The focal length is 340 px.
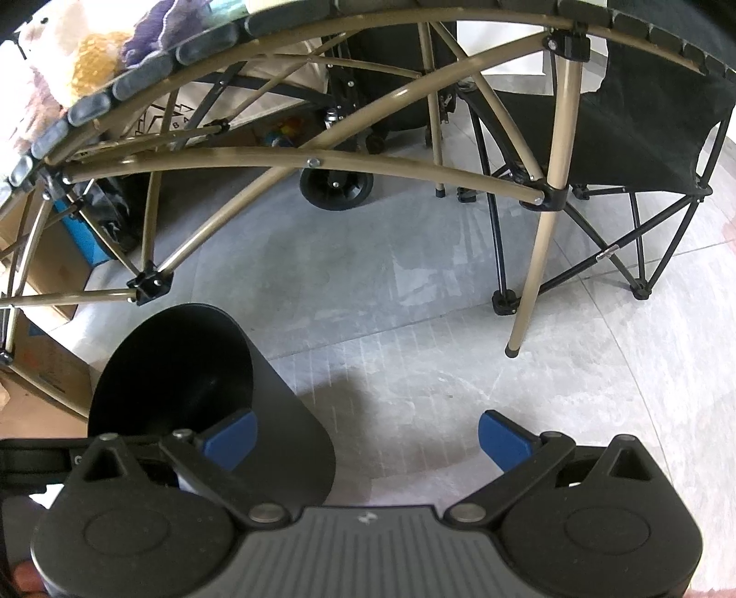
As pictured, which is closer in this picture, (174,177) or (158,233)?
(158,233)

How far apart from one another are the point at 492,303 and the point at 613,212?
18.54 inches

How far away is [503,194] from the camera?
257mm

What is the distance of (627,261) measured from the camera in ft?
1.89

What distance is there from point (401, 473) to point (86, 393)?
0.74m

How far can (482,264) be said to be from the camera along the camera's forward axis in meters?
0.63

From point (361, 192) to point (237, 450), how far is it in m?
0.71

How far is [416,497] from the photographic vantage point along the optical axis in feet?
1.43

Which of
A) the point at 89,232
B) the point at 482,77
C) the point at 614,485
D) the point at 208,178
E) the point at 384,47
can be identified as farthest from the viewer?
the point at 208,178

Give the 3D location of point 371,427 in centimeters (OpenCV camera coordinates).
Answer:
(0.2, 14.3, 50.3)

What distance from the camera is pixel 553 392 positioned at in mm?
476

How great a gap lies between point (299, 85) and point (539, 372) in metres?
0.70

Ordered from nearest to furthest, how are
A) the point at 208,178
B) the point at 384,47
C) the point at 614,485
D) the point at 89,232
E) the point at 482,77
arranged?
1. the point at 614,485
2. the point at 482,77
3. the point at 384,47
4. the point at 89,232
5. the point at 208,178

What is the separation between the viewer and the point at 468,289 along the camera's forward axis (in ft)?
1.98

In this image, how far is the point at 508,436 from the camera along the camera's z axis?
0.339 ft

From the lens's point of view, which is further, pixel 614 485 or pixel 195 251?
pixel 195 251

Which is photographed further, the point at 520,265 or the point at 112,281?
the point at 112,281

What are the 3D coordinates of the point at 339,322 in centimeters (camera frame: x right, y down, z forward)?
(-5.5, -1.8, 61.2)

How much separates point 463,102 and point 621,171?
3.114ft

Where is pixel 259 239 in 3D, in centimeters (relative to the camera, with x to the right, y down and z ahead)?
(-26.6, -22.3, 77.5)

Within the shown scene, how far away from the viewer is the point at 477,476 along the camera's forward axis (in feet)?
1.43

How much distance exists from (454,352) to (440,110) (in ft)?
2.24

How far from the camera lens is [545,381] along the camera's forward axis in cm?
48.8
